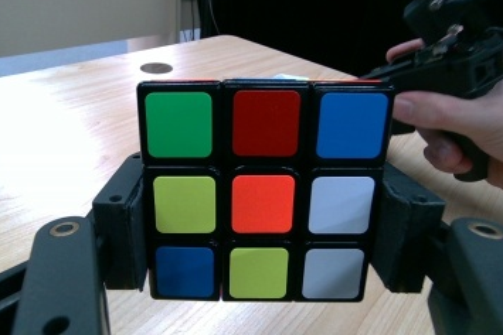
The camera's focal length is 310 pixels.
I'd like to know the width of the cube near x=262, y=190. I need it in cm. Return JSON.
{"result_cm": 6.3}
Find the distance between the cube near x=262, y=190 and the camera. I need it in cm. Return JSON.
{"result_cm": 8.1}
